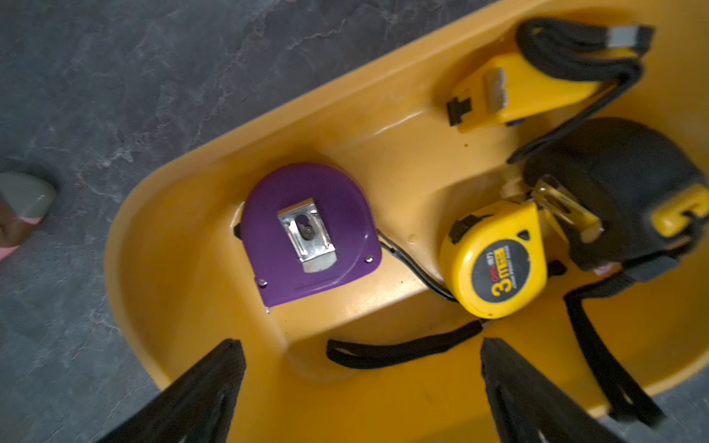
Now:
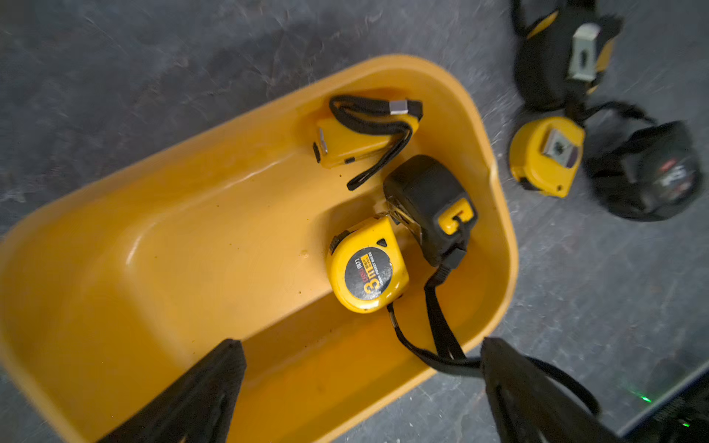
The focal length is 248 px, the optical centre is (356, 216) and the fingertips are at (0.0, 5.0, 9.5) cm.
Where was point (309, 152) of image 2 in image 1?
[439, 111]
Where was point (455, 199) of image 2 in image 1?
[685, 185]
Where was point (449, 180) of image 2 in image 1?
[675, 156]
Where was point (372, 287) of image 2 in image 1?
[502, 289]
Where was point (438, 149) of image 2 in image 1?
[644, 108]
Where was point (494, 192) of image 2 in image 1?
out of view
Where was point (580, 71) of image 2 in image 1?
out of view
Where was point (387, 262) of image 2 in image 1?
[525, 260]
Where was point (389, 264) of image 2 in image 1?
[527, 262]
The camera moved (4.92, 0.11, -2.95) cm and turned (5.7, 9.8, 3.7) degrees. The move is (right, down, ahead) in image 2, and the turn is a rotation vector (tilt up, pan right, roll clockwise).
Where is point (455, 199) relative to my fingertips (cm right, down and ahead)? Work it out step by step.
In image 1: (685, 185)
Lens distortion: small
With the camera's turn undone = (685, 185) rotated by (-5.7, -9.8, -3.7) degrees = (585, 197)
Disparity in x = 585 - 455 = 130 px
Pixels from centre = 585 - 356 = 229 px
Depth = (focal length * move right - pixels from centre * move ahead) / disparity = (248 * 4.92 - 229 * (-2.95)) / 130 = (1220.16 - (-675.55)) / 130 = 1895.71 / 130 = 14.6 cm
Right of the camera = (x - centre x) * depth / focal length = (455 - 356) * 14.6 / 248 = 5.8 cm
Down from the camera = (y - centre y) * depth / focal length = (199 - 216) * 14.6 / 248 = -1.0 cm
From the fingertips = (right, down, depth) - fingertips = (5.8, -1.0, 14.6) - (0.0, 5.0, 9.5) = (5.8, -6.0, 5.1) cm
Between the fingers? no
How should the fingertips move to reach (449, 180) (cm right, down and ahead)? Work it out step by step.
In image 1: (675, 156)
Lens distortion: small
With the camera's turn undone = (675, 156) rotated by (-5.7, -9.8, -3.7) degrees = (575, 174)
Disparity in x = 575 - 449 = 126 px
Pixels from centre = 575 - 356 = 219 px
Depth = (focal length * move right - pixels from centre * move ahead) / disparity = (248 * 4.92 - 219 * (-2.95)) / 126 = (1220.16 - (-646.05)) / 126 = 1866.21 / 126 = 14.8 cm
Right of the camera: about 5.6 cm
Down from the camera: about -2.0 cm
From the fingertips = (right, down, depth) - fingertips = (5.6, -2.0, 14.8) - (0.0, 5.0, 9.5) = (5.6, -7.0, 5.3) cm
Between the fingers? no
